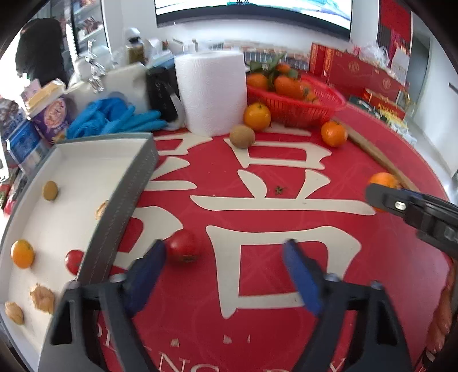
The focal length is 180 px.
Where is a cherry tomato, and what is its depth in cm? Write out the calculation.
Pixel: (182, 245)
Edges: (166, 249), (197, 243)
Size in pixels = √((197 − 166)² + (249 − 243)²) = 32 px
Actual size ≈ 2.0 cm
Depth = focal length × actual size ÷ size in pixels = 180 × 2.0 ÷ 32 = 11.2 cm
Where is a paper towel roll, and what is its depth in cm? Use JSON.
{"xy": [212, 83], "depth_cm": 15.4}
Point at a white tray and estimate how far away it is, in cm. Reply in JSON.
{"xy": [88, 171], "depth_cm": 17.5}
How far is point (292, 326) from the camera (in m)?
0.09
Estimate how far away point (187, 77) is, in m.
0.15
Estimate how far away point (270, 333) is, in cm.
8.5
